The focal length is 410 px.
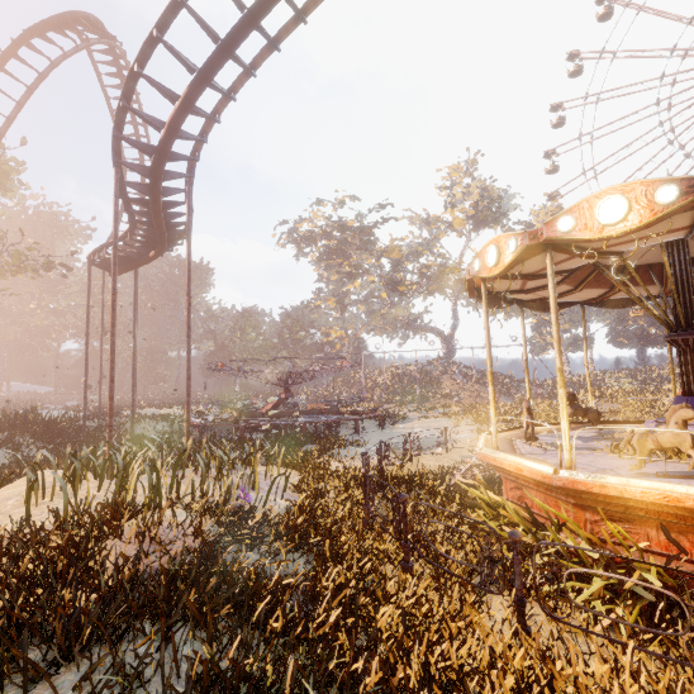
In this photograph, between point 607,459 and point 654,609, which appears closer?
point 654,609

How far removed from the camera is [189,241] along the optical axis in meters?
13.1

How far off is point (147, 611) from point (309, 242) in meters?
50.1

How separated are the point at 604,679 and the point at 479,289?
25.1 ft

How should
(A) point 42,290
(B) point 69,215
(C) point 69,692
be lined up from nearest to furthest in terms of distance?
(C) point 69,692
(A) point 42,290
(B) point 69,215

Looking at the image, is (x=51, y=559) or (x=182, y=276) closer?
(x=51, y=559)

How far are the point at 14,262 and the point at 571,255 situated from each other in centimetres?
3253

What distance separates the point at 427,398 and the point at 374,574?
44132mm

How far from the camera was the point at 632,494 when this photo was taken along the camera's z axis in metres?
5.03

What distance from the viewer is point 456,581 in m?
5.91

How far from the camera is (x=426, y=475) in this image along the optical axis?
11.7m

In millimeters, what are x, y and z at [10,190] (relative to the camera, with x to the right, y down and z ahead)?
(-21644, -10084, 25713)

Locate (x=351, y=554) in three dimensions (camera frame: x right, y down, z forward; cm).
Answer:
(7, 348, 691)

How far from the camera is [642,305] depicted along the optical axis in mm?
7983

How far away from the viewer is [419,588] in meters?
5.81

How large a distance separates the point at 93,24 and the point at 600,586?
102 ft

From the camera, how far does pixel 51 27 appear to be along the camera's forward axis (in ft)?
64.3

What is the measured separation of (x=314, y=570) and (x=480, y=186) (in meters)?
64.7

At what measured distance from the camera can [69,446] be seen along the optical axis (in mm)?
9215

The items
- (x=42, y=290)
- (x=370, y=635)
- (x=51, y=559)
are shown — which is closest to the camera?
(x=370, y=635)

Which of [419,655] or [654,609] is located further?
[654,609]

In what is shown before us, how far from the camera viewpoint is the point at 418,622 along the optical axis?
473 cm

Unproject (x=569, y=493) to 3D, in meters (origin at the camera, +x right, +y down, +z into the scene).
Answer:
(3.11, 2.04, 5.74)
